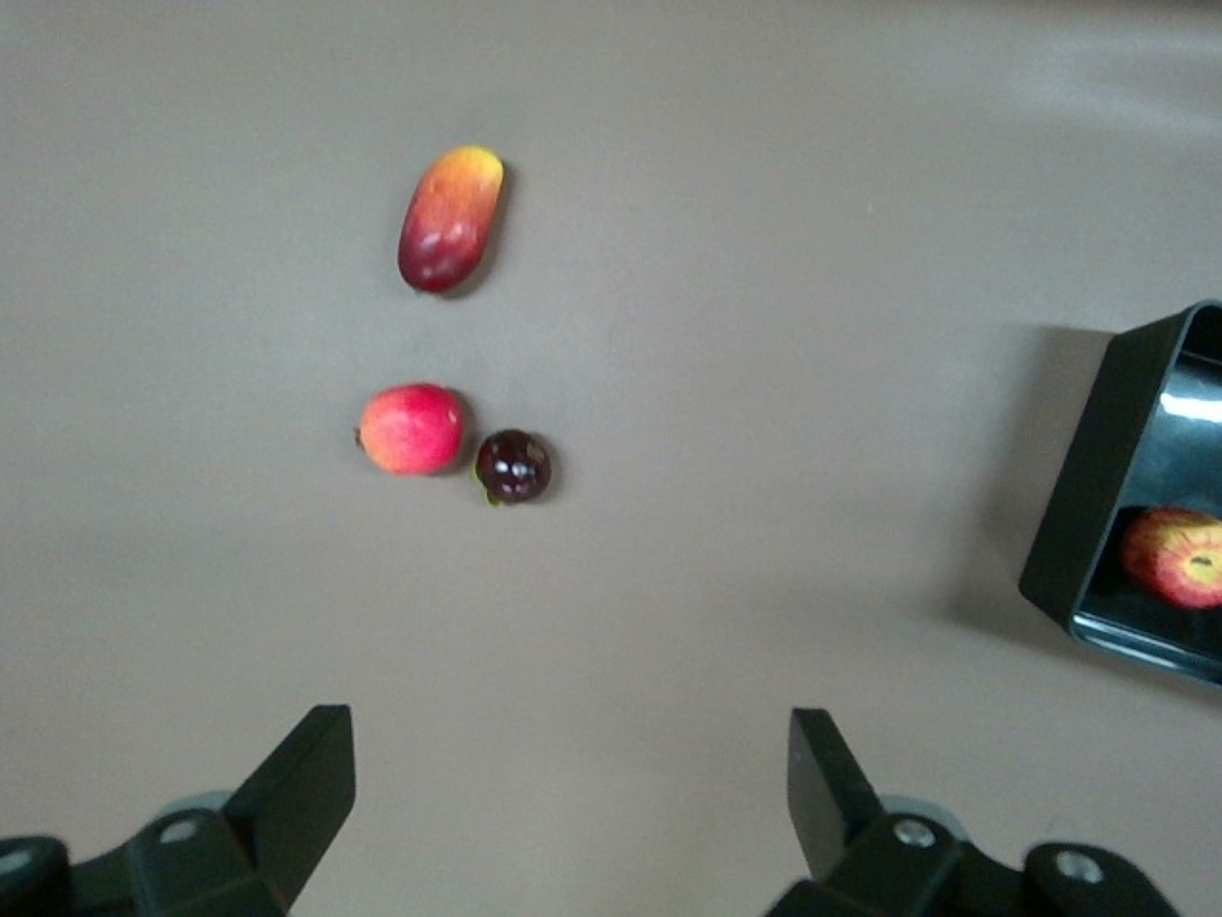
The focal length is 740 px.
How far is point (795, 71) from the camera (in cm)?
58.6
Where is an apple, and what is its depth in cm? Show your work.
Position in the image: (1182, 560)
Edge pixels: (1170, 509), (1170, 602)
Size in the image = 602 - 509 = 93 px
True size ≈ 6.8 cm
Distance = focal length × true size / size in the image = 740 × 6.8 / 93 = 54.1 cm
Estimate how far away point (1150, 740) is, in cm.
59.8
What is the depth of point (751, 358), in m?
0.605
